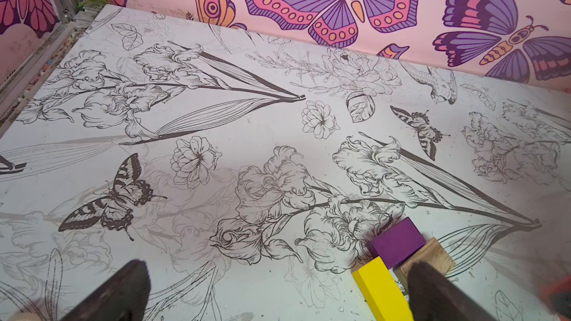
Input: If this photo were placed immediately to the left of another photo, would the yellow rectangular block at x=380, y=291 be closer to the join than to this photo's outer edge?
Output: yes
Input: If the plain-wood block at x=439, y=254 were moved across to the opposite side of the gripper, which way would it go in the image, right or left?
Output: left
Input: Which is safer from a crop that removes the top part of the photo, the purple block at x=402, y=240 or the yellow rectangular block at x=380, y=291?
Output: the yellow rectangular block
